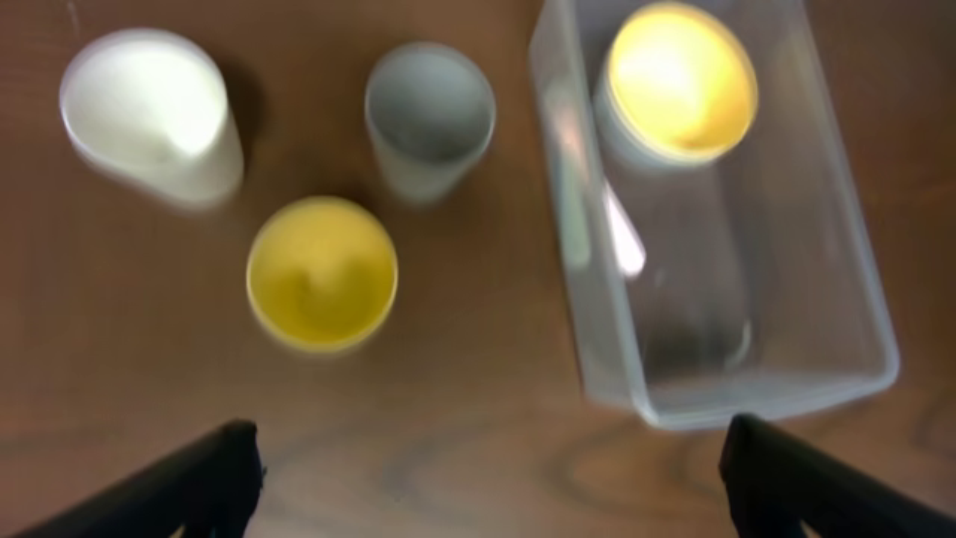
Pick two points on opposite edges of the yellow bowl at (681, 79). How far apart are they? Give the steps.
Physical span ≈ 12.2 cm
Opposite edges: (617, 36), (747, 129)
Apparent span = √((747 - 617)² + (129 - 36)²) = 160 px
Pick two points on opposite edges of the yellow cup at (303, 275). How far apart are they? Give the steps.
Physical span ≈ 7.7 cm
Opposite edges: (247, 275), (396, 275)
Apparent span = 396 - 247 = 149 px
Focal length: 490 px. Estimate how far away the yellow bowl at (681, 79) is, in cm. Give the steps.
Depth = focal length × physical span / apparent span = 490 × 12.2 / 160 = 37.4 cm
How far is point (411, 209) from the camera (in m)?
0.36
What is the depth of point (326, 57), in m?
0.37
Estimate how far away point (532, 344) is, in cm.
36.0
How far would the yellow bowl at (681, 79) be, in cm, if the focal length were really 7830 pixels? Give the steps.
Depth = focal length × physical span / apparent span = 7830 × 12.2 / 160 = 597.0 cm
